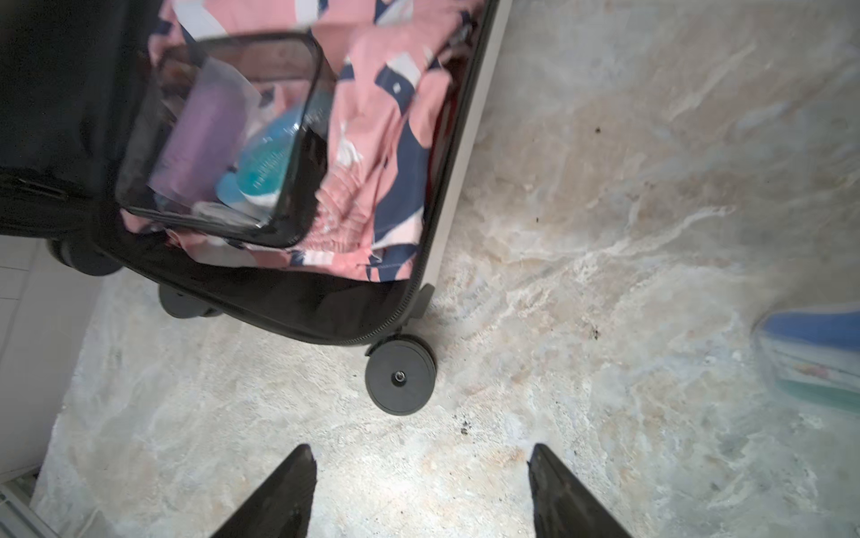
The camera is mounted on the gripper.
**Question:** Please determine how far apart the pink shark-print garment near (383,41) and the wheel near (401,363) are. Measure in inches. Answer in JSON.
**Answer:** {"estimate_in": 8.4}

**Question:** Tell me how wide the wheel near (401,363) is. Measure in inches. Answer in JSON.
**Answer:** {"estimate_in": 2.2}

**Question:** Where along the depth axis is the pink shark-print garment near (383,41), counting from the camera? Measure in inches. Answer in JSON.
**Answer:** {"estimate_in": 7.8}

